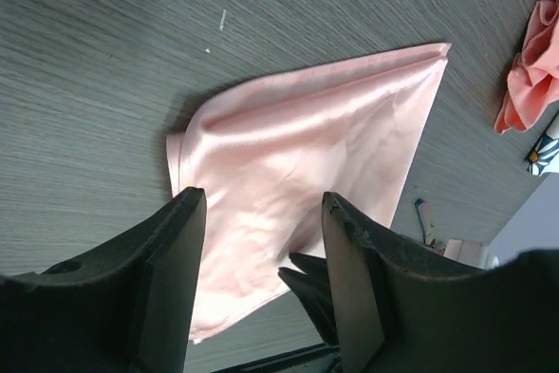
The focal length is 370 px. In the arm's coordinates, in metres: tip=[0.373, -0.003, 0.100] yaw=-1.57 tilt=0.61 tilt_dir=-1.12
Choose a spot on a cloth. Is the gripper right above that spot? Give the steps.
Cloth: at (287, 138)
Where the gripper would land: (179, 102)
Offset right in the picture ≈ 0.071 m
Offset up in the picture ≈ -0.047 m
Picture right, in the arm's axes = (cos(yaw), sin(yaw)) = (cos(-1.57), sin(-1.57)) = (0.001, -1.000)
Picture up, in the arm's axes = (-sin(yaw), cos(yaw)) = (1.000, 0.001)
Move = offset right × picture right + offset up × picture up = 0.071 × (0.001, -1.000) + (-0.047) × (1.000, 0.001) = (-0.047, -0.071) m
Target = tip + move = (0.373, -0.003) + (-0.047, -0.071) = (0.326, -0.074) m
Length of the move = √((-0.047)² + (-0.071)²) = 0.085 m
Lined up (within 0.02 m)? 0.085 ≥ 0.02, so no
